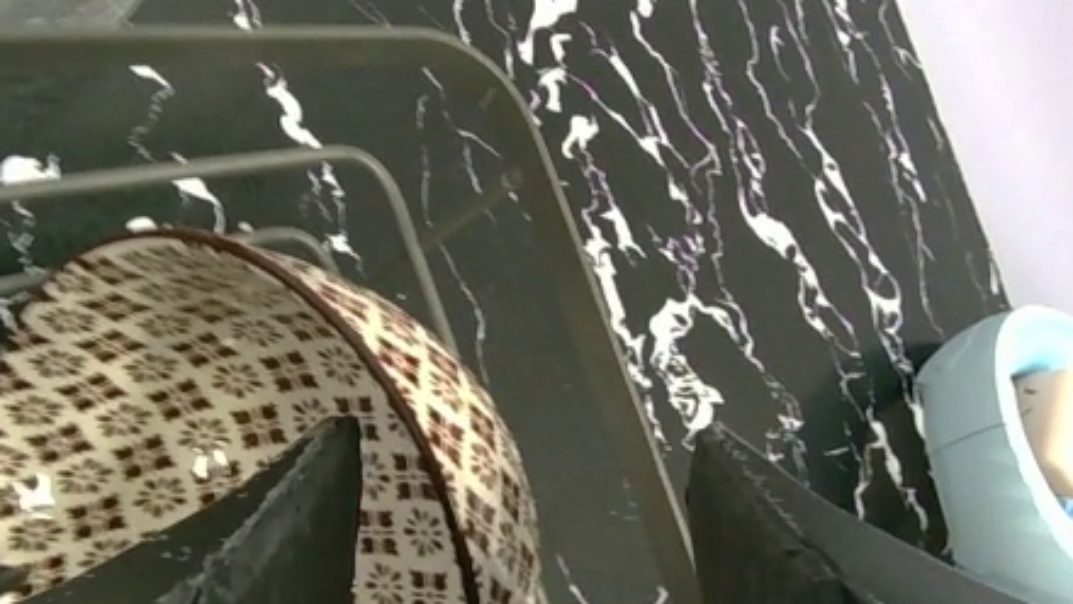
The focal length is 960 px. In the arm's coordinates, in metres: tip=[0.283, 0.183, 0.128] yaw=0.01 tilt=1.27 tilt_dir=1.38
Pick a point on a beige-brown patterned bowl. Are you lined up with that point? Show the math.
Beige-brown patterned bowl: at (173, 356)
Going straight down, the gripper lands at: (515, 450)
Error right in the image ~ -0.042 m
Error up in the image ~ 0.024 m
Image right, in the arm's axes = (cos(yaw), sin(yaw)) = (cos(0.01), sin(0.01)) = (1.000, 0.010)
Image up, in the arm's axes = (-sin(yaw), cos(yaw)) = (-0.010, 1.000)
Move = error right * image right + error up * image up = -0.042 * (1.000, 0.010) + 0.024 * (-0.010, 1.000) = (-0.042, 0.024) m
New position = tip + move = (0.283, 0.183) + (-0.042, 0.024) = (0.241, 0.207) m
Length of the move = sqrt((-0.042)**2 + 0.024**2) = 0.048 m
Lined up (within 0.02 m)? 0.048 >= 0.02, so no
